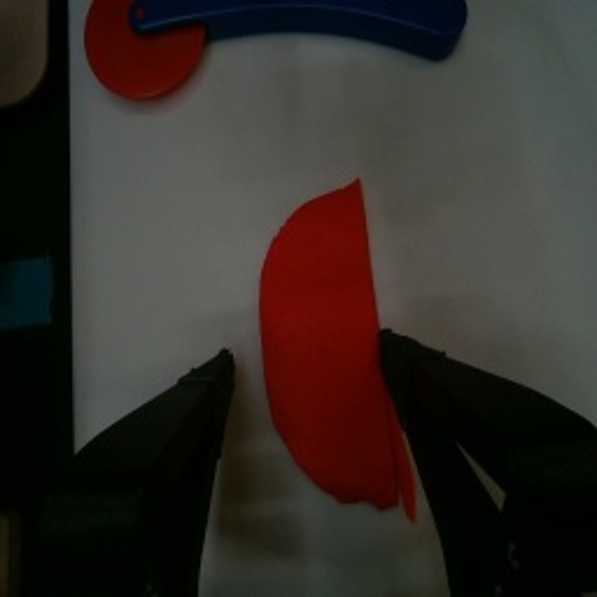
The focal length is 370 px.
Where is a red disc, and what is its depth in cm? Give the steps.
Position in the image: (131, 66)
Opposite edges: (84, 33), (191, 71)
Apparent size = √((191 − 84)² + (71 − 33)²) = 114 px
Physical size ≈ 5.8 cm
Depth = focal length × physical size ÷ apparent size = 370 × 5.8 ÷ 114 = 18.8 cm
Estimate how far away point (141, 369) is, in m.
0.166
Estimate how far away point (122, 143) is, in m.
0.181
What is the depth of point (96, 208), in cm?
17.7
